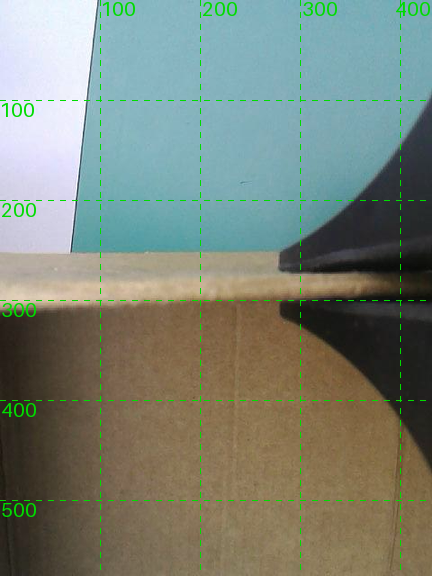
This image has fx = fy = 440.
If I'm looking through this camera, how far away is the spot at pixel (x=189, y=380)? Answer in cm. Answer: 16.8
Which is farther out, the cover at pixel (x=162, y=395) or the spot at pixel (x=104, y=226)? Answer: spot at pixel (x=104, y=226)
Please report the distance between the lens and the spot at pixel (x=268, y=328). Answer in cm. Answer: 17.4
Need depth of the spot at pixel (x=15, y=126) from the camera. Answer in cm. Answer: 56.6
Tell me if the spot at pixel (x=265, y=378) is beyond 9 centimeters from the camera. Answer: yes
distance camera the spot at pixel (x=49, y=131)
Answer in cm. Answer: 55.0
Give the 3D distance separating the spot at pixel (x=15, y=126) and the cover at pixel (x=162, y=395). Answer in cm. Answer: 51.5
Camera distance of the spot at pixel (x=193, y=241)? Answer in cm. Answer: 50.4
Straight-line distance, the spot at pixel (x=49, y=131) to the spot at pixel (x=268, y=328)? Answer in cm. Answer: 47.8
